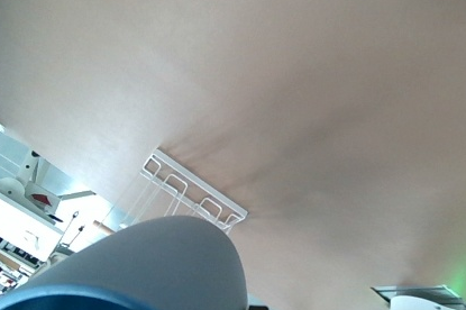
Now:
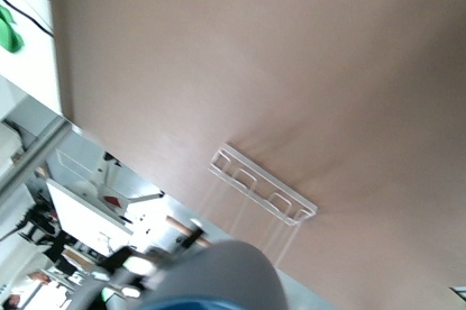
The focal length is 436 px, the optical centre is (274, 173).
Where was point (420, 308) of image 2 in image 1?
[345, 306]
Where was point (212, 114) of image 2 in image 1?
[142, 119]
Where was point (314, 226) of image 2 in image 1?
[245, 229]
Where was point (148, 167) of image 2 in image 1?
[78, 168]
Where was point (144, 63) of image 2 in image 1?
[71, 66]
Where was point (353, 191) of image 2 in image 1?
[280, 198]
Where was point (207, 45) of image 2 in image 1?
[135, 54]
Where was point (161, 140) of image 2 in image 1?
[90, 143]
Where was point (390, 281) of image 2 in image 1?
[317, 281]
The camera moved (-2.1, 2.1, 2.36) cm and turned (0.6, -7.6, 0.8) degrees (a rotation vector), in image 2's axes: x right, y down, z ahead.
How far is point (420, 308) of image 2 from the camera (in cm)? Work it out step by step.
Match in image 1: (345, 306)
Lens distortion: small
With the camera's turn undone = (345, 306) rotated by (-0.6, 7.6, -0.8) degrees = (408, 314)
Disparity in x = 408 − 420 = -12 px
Pixels from centre = 408 − 274 = 134 px
Depth = (focal length × move right − pixels from centre × move ahead) / disparity = (436 × (-2.1) − 134 × 2.36) / (-12) = (-915.6 − 316.24) / (-12) = -1231.84 / (-12) = 102.7 cm
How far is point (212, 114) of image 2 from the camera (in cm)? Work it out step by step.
Match in image 1: (142, 119)
Lens distortion: small
With the camera's turn undone = (142, 119) rotated by (-0.6, 7.6, -0.8) degrees = (202, 127)
Disparity in y = 127 − 114 = 13 px
Pixels from centre = 127 − 173 = -46 px
Depth = (focal length × move down − pixels from centre × move ahead) / disparity = (436 × 2.1 − (-46) × 2.36) / 13 = (915.6 − (-108.56)) / 13 = 1024.16 / 13 = 78.8 cm
